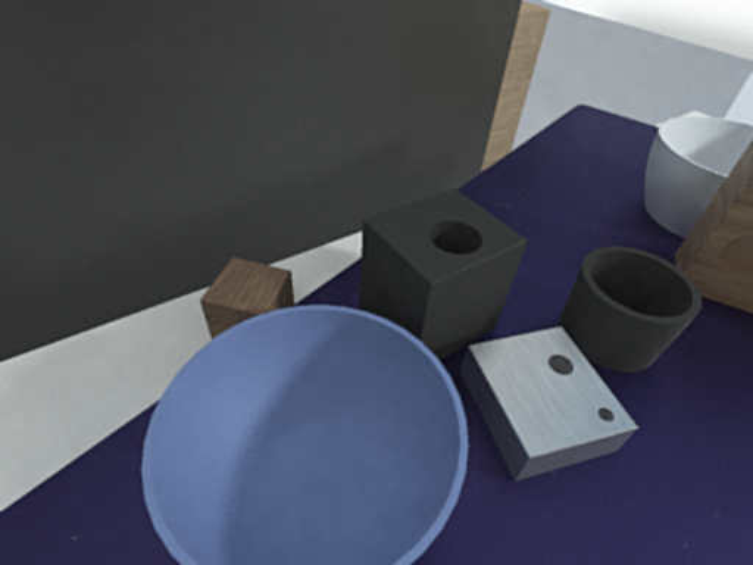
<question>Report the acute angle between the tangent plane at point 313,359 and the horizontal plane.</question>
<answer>57°</answer>
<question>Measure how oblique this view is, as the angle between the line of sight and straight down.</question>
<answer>47°</answer>
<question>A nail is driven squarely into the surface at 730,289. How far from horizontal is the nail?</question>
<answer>0°</answer>
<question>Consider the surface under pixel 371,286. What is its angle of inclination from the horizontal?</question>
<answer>90°</answer>
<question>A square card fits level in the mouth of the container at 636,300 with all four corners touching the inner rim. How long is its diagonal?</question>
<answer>5.6 centimetres</answer>
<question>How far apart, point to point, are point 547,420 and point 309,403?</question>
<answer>11.9 centimetres</answer>
